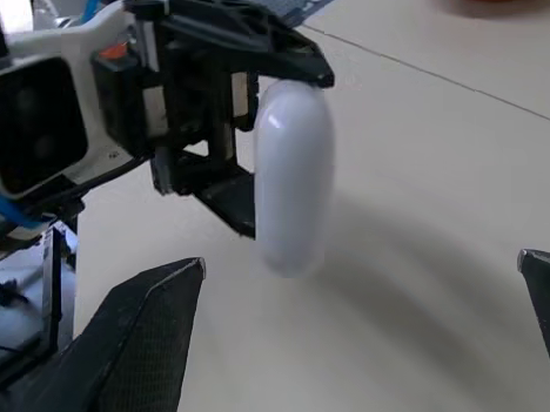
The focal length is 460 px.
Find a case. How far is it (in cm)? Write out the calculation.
Pixel: (292, 175)
Endpoints: (294, 81), (294, 276)
Span in pixels = 276 - 81 = 195 px
Physical span ≈ 5.4 cm
Depth = focal length · physical span / span in pixels = 460 · 5.4 / 195 = 12.7 cm
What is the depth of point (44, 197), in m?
0.189
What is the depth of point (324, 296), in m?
0.293
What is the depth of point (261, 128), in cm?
11.8
